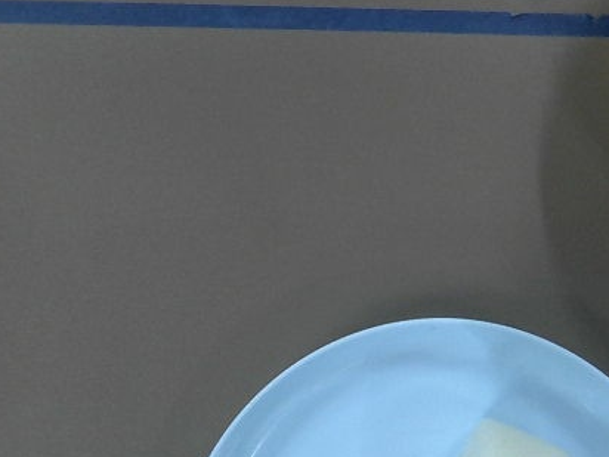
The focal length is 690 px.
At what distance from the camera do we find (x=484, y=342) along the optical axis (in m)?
0.242

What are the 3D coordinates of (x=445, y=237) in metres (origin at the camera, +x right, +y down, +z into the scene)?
(0.055, 0.003, 0.266)

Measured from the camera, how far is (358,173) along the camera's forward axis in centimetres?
27.3

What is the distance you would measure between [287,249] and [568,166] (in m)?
0.116

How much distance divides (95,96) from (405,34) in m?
0.128

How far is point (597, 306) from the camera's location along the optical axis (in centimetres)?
25.8

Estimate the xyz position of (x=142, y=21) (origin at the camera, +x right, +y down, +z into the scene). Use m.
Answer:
(-0.065, -0.084, 0.289)

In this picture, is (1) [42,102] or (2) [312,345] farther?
(1) [42,102]

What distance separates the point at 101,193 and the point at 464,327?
151 mm

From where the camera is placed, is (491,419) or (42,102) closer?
(491,419)

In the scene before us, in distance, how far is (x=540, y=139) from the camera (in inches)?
10.59

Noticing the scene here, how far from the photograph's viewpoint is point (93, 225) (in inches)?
10.94

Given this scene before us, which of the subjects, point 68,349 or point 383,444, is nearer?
point 383,444

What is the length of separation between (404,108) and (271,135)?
54 millimetres

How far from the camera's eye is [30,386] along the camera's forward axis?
270 mm

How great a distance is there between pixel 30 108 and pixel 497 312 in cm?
20.3

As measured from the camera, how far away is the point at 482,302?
26.1 cm

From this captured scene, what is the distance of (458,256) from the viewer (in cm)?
26.5

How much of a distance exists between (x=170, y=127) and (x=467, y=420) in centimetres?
16.3

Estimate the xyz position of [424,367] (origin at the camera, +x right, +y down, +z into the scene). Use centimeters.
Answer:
(4.5, 5.2, 25.1)

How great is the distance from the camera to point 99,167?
11.07 inches
